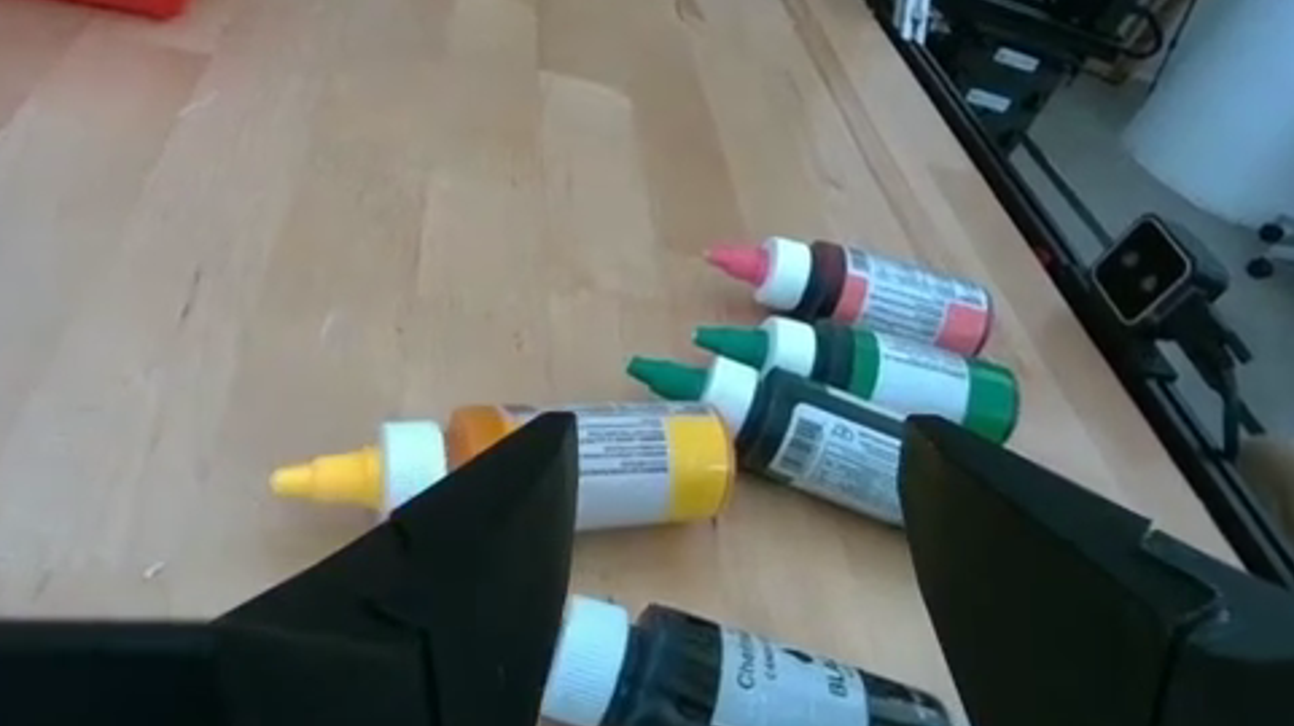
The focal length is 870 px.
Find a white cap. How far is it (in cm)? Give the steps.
Position in the image: (590, 652)
Edge pixels: (573, 723), (603, 601)
Apparent span = sqrt((603 - 573)^2 + (723 - 601)^2) = 126 px
Real span: about 2.8 cm
Depth = focal length * real span / apparent span = 870 * 2.8 / 126 = 19.3 cm
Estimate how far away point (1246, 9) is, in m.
2.934
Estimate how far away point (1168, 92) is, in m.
3.177
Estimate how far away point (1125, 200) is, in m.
2.895
